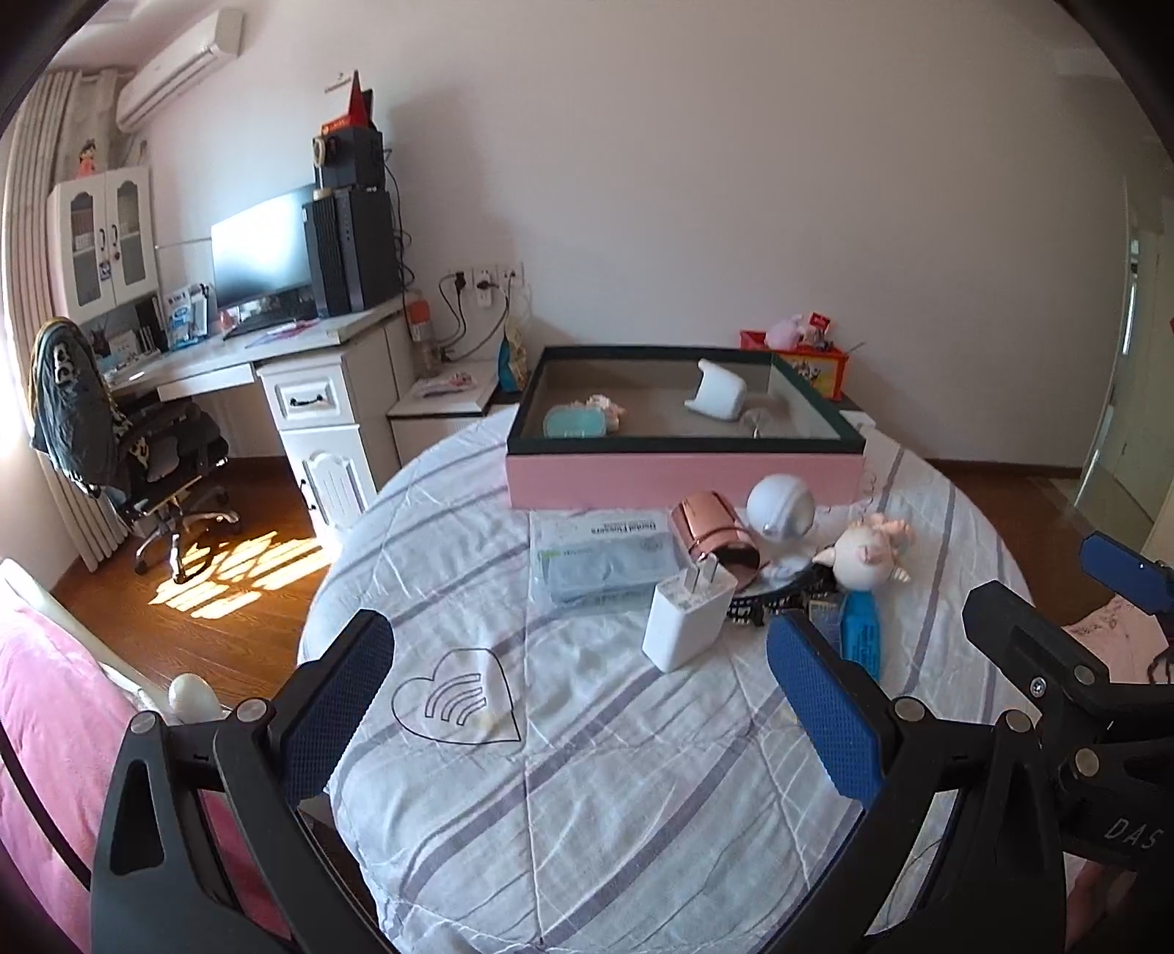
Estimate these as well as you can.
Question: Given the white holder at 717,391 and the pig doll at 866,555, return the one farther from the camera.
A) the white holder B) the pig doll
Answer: A)

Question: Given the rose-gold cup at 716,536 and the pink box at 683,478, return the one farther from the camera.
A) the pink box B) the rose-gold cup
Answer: A)

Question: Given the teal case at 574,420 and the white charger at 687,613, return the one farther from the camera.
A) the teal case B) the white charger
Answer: A)

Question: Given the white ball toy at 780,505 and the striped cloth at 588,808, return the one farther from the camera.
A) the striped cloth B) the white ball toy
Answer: B)

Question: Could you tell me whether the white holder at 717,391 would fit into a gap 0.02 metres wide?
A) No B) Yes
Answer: A)

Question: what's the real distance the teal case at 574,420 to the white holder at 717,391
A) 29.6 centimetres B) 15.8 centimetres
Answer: B)

